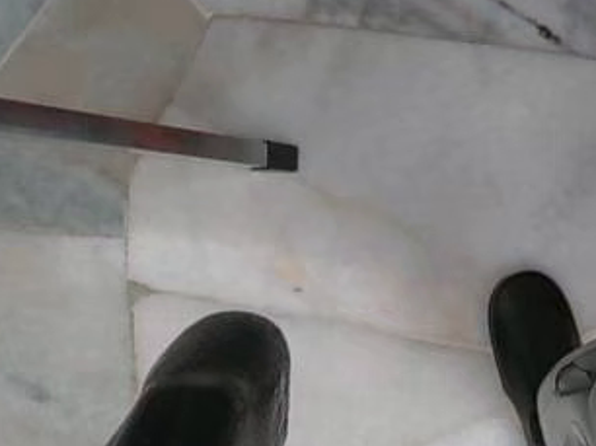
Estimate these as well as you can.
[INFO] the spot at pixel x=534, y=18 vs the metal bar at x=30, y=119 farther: spot at pixel x=534, y=18
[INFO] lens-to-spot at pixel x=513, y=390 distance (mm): 608
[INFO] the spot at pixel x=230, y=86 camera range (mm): 676
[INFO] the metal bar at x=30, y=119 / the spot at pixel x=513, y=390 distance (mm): 396
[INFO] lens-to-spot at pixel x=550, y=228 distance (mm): 632
